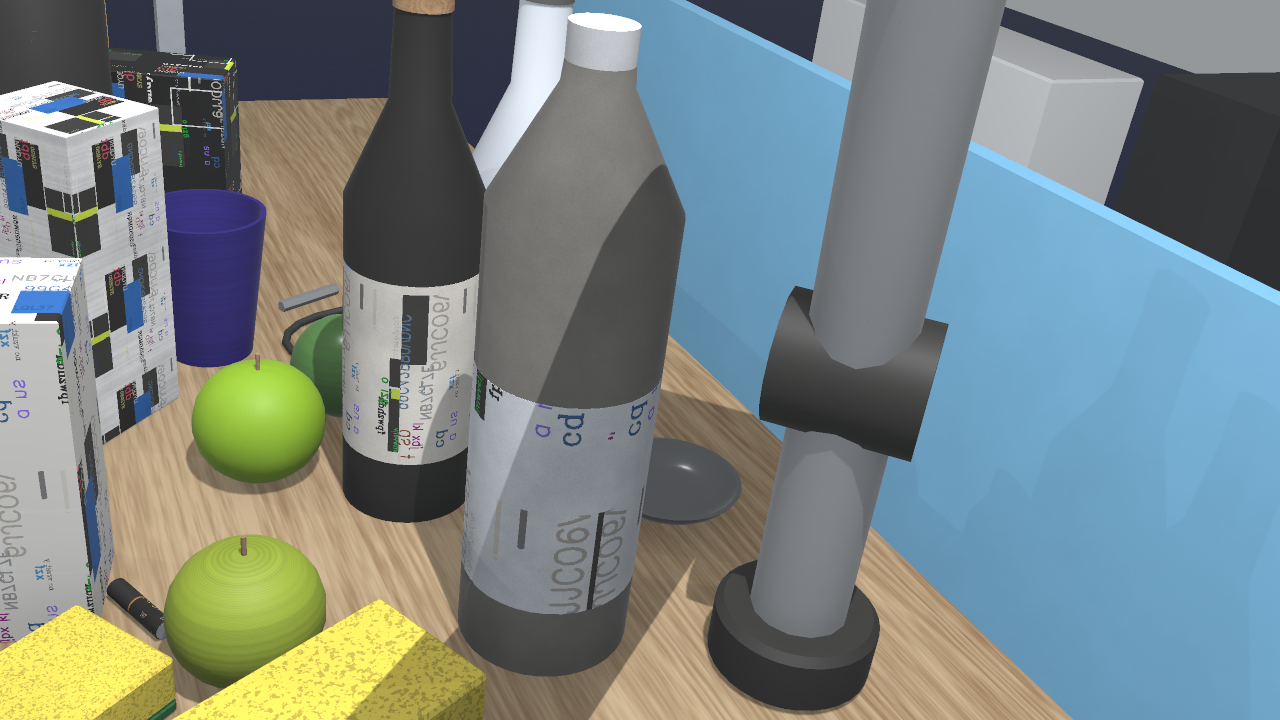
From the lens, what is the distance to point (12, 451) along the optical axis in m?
0.51

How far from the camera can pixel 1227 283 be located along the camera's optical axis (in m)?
0.71

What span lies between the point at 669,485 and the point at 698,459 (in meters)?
0.03

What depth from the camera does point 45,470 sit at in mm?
522

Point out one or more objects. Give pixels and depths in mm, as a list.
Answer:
- bowl (688, 483): 743 mm
- box (101, 217): 657 mm

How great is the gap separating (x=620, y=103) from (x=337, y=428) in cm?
36.7

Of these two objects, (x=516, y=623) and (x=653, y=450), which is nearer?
(x=516, y=623)

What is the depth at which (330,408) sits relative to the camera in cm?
74.3

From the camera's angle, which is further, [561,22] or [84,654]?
[561,22]

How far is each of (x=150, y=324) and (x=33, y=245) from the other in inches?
3.34

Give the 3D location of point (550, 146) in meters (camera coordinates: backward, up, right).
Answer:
(-0.479, 0.087, -0.036)

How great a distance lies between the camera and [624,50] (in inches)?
18.51

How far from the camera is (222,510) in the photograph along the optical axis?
26.34 inches

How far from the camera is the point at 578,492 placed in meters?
0.53

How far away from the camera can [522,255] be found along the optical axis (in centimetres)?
48.5

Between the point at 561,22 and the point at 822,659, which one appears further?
the point at 561,22

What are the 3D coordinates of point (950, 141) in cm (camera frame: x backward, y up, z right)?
(-44.5, 8.2, 11.7)

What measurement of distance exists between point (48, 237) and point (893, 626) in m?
0.51
